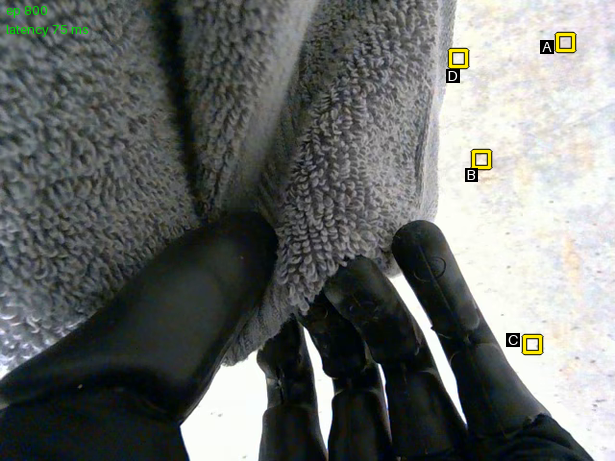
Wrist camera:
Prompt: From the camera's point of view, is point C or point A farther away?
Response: Point C.

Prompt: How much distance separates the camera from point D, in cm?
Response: 61.2 cm.

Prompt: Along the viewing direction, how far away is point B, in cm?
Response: 63.7 cm.

